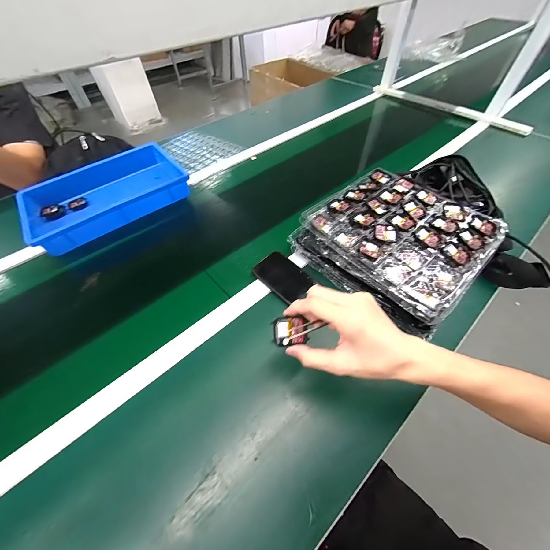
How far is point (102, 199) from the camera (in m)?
0.61
